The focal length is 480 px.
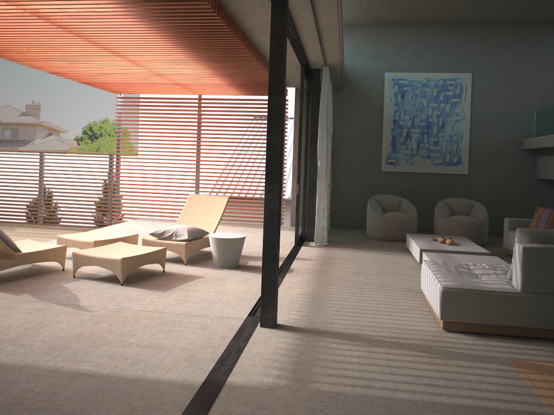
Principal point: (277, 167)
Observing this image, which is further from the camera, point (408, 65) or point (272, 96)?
point (408, 65)

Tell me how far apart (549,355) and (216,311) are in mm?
2633

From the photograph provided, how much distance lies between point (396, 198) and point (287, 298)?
5.04 metres

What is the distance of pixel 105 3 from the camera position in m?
4.48

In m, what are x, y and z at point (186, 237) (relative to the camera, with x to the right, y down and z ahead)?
(-1.15, 0.89, 6.09)

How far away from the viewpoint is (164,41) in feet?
19.4

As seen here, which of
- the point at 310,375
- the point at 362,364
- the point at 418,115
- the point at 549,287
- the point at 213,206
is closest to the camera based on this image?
the point at 310,375

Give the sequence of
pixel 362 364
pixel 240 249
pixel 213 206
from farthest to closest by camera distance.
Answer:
pixel 213 206 → pixel 240 249 → pixel 362 364

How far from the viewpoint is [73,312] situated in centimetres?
410

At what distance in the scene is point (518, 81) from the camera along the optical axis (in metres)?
9.56

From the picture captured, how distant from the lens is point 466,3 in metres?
8.55

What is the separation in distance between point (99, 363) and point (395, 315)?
8.19 feet

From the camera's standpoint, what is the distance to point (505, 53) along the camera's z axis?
31.5 ft

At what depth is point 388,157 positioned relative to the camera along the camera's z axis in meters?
9.91

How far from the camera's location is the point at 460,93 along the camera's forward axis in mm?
9694

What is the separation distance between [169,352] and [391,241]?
19.4 feet

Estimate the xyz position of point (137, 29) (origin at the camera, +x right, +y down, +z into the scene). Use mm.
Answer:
(-1572, -1552, 5373)

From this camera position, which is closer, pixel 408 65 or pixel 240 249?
pixel 240 249

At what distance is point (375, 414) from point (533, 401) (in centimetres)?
98

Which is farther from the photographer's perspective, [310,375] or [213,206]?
[213,206]

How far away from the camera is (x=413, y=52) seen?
388 inches

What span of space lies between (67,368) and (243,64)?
4958 millimetres

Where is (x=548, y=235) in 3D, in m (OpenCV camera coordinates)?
(2.18, 0.55, 3.84)
